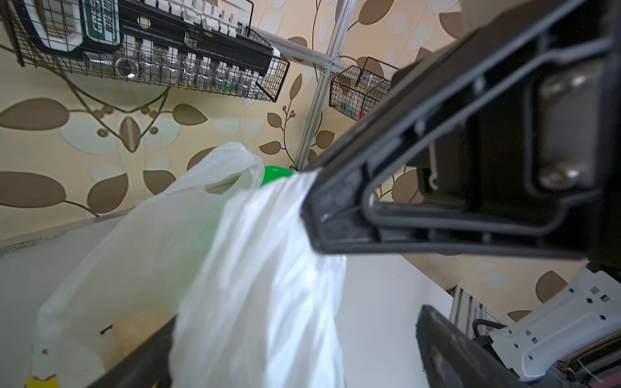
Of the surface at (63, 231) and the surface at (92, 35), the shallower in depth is the surface at (92, 35).
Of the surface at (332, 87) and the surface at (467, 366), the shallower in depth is the surface at (467, 366).
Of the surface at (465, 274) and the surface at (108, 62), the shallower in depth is the surface at (108, 62).
